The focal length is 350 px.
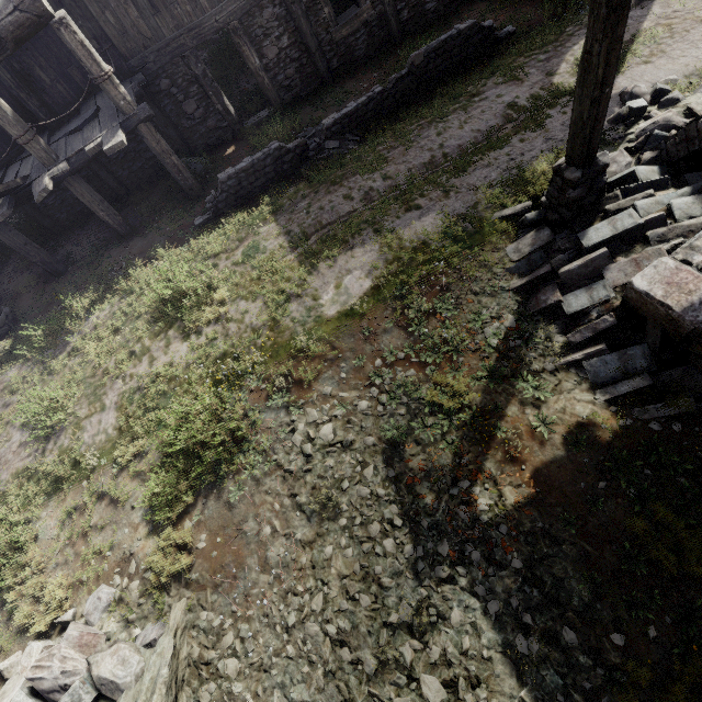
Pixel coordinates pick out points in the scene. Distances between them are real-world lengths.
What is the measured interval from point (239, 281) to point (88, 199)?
524 centimetres

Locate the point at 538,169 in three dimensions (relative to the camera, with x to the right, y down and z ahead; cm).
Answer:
(361, -350, 677)

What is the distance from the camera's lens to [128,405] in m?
7.02

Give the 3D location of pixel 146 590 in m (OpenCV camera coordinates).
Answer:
(-2.96, 3.46, 5.07)

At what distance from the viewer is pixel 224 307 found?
7301 mm

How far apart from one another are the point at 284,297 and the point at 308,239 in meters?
1.61

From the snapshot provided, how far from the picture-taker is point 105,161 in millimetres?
10648

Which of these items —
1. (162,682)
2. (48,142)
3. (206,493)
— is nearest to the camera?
(162,682)

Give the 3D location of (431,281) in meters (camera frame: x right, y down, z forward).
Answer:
(1.48, -1.28, 6.46)

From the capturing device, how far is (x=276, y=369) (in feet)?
20.5

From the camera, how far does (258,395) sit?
251 inches

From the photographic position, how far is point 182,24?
29.8 feet

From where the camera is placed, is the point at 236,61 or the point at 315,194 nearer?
the point at 315,194

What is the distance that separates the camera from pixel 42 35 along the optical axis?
27.4 ft

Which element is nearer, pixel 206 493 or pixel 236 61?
pixel 206 493

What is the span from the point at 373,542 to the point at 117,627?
396cm

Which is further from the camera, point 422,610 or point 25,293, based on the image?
point 25,293

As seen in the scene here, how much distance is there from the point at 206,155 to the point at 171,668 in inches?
496

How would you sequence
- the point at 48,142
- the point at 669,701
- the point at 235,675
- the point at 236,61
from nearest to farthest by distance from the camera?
the point at 669,701 → the point at 235,675 → the point at 48,142 → the point at 236,61

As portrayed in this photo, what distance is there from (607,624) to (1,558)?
8835 mm

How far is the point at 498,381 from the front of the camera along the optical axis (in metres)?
5.20

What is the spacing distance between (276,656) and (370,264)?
20.4 feet

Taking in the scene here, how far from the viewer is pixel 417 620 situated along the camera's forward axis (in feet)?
13.8
